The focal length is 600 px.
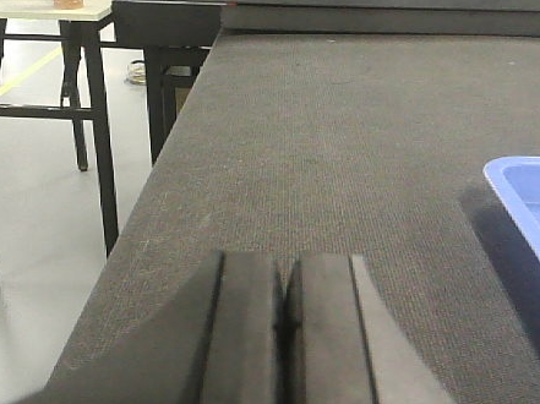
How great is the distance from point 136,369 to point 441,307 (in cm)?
29.1

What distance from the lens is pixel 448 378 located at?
0.302m

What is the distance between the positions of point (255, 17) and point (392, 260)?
70.0 centimetres

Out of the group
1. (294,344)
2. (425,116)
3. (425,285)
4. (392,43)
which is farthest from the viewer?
(392,43)

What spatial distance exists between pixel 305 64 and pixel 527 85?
0.937 ft

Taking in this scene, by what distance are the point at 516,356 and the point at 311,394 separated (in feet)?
0.862

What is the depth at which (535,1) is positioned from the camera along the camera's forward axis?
37.97 inches

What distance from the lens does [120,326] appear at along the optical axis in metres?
0.339

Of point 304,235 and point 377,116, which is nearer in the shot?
point 304,235

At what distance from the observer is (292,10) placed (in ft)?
3.223

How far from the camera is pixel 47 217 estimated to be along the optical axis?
225.6cm

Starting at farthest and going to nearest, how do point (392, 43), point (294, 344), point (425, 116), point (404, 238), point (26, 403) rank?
point (392, 43) → point (425, 116) → point (404, 238) → point (294, 344) → point (26, 403)

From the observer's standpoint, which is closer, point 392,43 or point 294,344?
point 294,344

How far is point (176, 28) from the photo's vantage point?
1.140 metres

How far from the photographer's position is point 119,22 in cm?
122.3

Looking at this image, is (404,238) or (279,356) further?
(404,238)

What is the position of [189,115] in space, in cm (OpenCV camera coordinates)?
(-8.7, -9.3, 64.5)

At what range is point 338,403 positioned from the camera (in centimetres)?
7.6

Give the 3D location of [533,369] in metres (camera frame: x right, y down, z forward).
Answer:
(0.128, 0.081, 0.300)

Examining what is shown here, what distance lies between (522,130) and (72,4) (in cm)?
101.8

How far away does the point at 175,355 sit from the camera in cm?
8.0

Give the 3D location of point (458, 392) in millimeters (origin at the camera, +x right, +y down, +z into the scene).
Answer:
(90, 91, 297)

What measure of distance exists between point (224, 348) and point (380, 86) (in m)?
0.687
